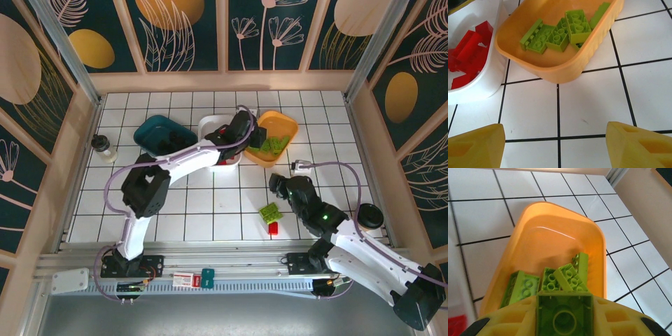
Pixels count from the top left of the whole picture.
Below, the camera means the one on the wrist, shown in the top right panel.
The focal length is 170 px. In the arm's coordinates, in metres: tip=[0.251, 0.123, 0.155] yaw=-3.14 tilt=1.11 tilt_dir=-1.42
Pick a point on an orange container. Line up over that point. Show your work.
Orange container: pixel (585, 61)
Where the gripper would land: (589, 163)
Gap right in the image ~ 0.016 m (measured in the arm's xy plane; from this camera angle, the point appears left of the landing spot)
Gap up in the image ~ 0.131 m
Image right, in the arm's axes = (cos(yaw), sin(yaw)) = (cos(-3.14), sin(-3.14)) = (-1.000, -0.002)
Image up, in the arm's axes = (-sin(yaw), cos(yaw)) = (0.002, -1.000)
Move = gap right * image right + gap up * image up = 0.016 * (-1.000, -0.002) + 0.131 * (0.002, -1.000) = (-0.016, -0.131) m
New position = tip + move = (0.251, 0.123) + (-0.016, -0.131) = (0.235, -0.008) m
Distance to move = sqrt((-0.016)**2 + (-0.131)**2) = 0.132 m
Lined up before moving (within 0.02 m)? 0.132 >= 0.02, so no
